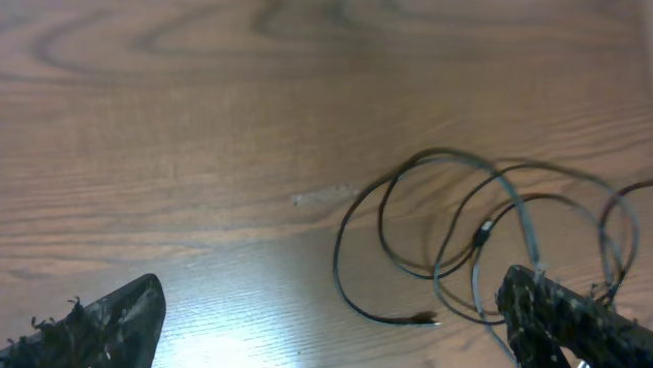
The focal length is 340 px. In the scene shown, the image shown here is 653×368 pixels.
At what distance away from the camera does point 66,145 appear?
0.365 meters

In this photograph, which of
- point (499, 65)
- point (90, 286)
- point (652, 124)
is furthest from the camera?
point (652, 124)

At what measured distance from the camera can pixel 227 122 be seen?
0.393 meters

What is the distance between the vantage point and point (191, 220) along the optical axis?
1.256 ft

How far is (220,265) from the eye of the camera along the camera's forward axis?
1.268 ft

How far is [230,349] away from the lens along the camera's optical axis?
38.5 centimetres

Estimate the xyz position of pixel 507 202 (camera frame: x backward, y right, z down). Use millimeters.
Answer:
(-447, 241, 24)

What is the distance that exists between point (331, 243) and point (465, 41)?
0.319 meters

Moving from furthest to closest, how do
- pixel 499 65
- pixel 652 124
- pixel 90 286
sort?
1. pixel 652 124
2. pixel 499 65
3. pixel 90 286

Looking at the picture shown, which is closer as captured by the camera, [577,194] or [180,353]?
[180,353]

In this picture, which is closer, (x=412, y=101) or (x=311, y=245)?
(x=311, y=245)

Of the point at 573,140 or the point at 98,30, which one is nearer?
the point at 98,30

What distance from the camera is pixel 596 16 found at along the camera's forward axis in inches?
18.89

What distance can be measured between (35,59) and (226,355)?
0.393m

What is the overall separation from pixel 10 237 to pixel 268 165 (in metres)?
0.284

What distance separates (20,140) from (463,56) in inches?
21.09

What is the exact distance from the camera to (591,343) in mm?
64

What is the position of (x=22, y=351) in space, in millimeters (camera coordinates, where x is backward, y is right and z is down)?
(-57, -53, 29)

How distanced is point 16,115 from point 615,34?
77.8 centimetres

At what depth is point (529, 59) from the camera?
0.460 metres

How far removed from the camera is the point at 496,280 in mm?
441

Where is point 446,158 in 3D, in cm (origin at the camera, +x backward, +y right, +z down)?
(-43.5, 15.6, -3.3)

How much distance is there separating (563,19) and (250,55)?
43.9 cm
